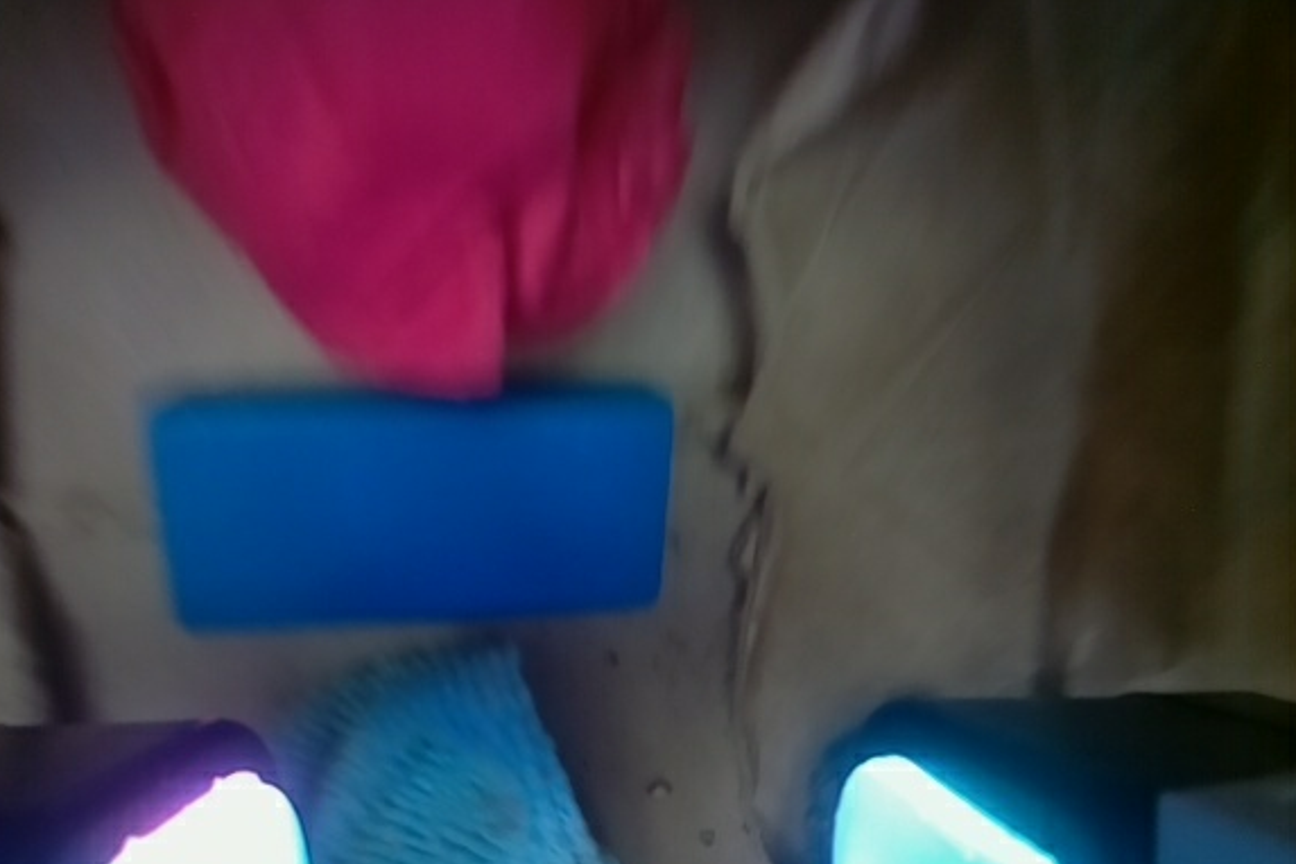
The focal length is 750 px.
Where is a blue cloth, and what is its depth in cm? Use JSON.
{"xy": [460, 842], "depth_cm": 9.0}
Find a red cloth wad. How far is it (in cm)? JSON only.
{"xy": [415, 148], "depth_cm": 6.1}
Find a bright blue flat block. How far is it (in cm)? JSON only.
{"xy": [415, 507], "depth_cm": 9.0}
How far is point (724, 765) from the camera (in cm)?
12.2
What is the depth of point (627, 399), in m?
0.091
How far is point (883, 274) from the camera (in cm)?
10.4
